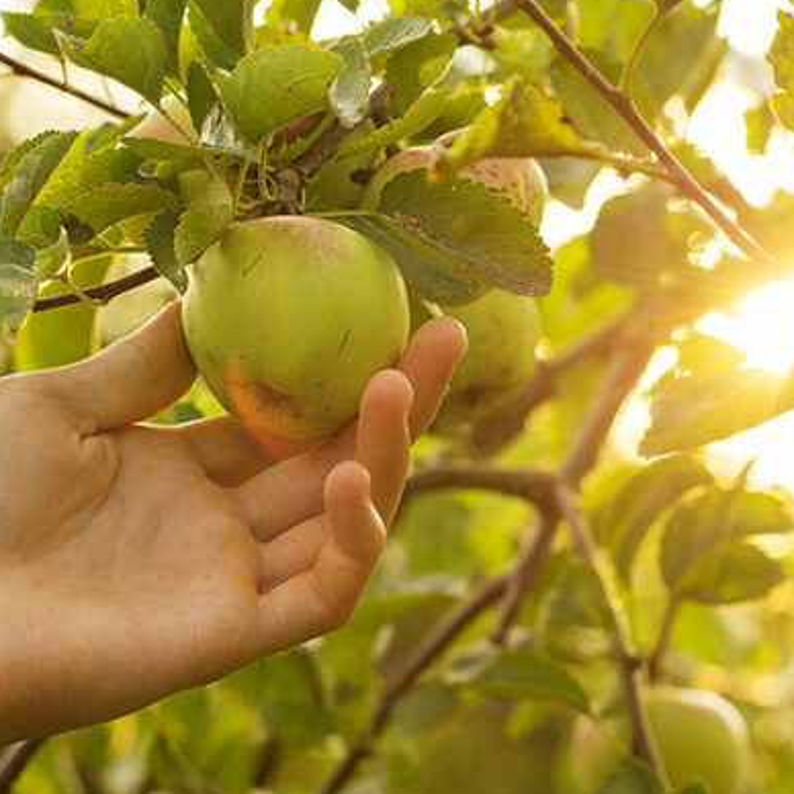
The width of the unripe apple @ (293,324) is 66 mm.
